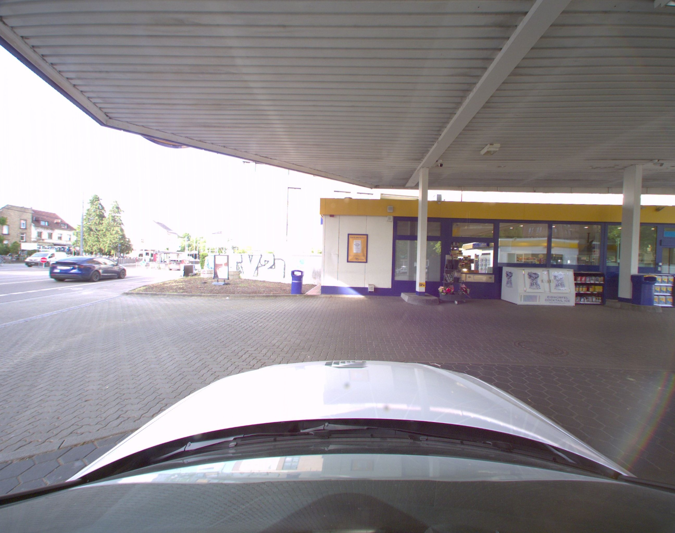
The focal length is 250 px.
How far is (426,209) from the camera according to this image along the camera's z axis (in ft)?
27.5

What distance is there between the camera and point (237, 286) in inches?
496

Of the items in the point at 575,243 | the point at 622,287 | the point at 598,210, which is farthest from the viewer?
the point at 575,243

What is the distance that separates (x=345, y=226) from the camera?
936 centimetres

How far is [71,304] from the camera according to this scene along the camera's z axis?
357 inches

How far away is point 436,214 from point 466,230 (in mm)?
3809

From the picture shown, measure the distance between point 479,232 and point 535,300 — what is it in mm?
5373

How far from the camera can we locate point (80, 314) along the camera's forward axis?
7.46 meters

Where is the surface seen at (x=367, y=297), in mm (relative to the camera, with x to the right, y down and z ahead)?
(908, 1148, 9106)

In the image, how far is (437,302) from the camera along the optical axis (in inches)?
313

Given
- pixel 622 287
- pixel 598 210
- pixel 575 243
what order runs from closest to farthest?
pixel 622 287, pixel 598 210, pixel 575 243

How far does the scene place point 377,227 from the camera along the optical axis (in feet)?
30.6

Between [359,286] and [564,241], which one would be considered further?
[564,241]

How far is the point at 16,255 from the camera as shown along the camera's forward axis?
128 ft

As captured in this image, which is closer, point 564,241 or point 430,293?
point 430,293

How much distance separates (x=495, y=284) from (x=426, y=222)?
3.34 metres

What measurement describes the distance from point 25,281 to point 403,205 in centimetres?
2262

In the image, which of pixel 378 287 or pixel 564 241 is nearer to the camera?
pixel 378 287

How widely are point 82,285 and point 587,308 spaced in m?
24.1

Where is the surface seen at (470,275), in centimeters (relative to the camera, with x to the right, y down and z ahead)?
(468, 39, 924)

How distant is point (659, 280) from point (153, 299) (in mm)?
17958

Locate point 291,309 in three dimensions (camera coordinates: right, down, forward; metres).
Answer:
(-1.47, 1.27, 7.36)

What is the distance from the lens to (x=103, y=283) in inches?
654
